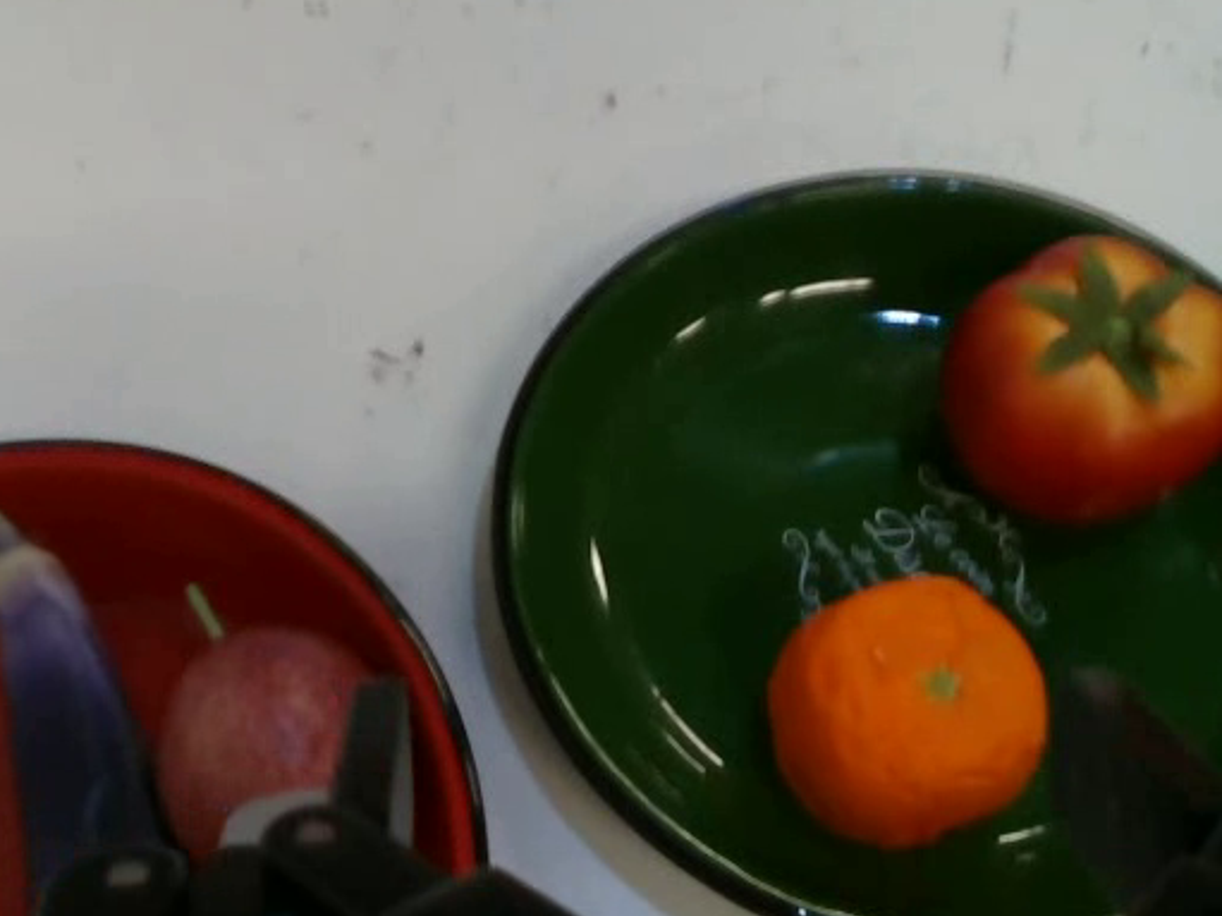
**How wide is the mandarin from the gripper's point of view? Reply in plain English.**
The breadth of the mandarin is about 6.5 cm.

